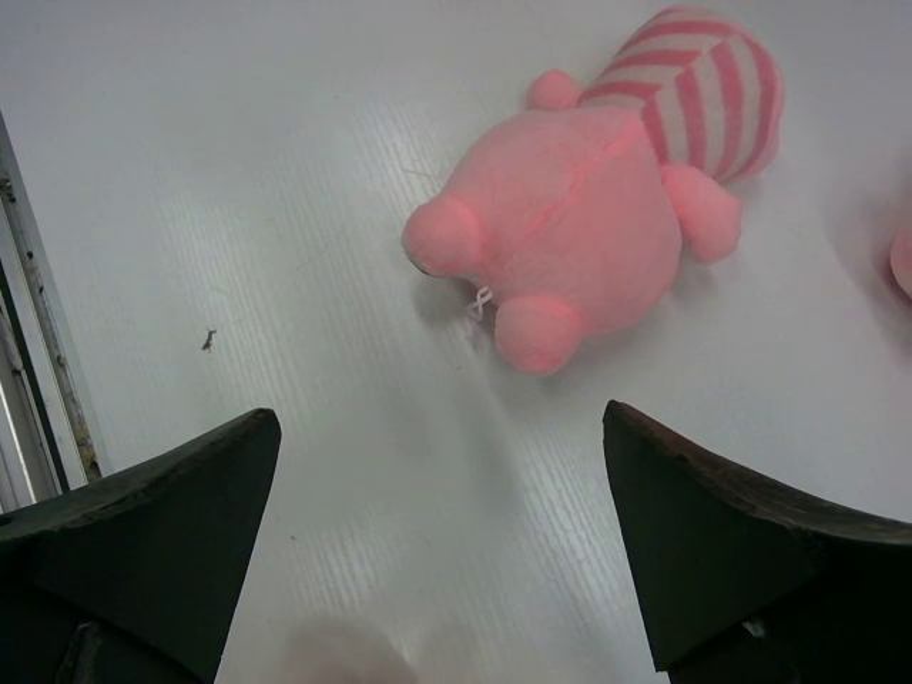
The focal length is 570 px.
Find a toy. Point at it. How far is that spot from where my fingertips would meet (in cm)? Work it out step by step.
Where the fingertips would meet: at (439, 419), depth ≈ 14.9 cm
Toy: at (567, 213), depth ≈ 23.6 cm
Ahead = object depth − fingertip depth = 23.6 − 14.9 = 8.7 cm
Right of the fingertips ≈ 5.1 cm
Down from the fingertips ≈ -7.5 cm
Straight-line distance = √(ahead² + right² + down²) = √(8.7² + 5.1² + (-7.5)²) = 12.6 cm
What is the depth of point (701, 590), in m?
0.09
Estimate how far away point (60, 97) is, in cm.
33.0
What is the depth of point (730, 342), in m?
0.30
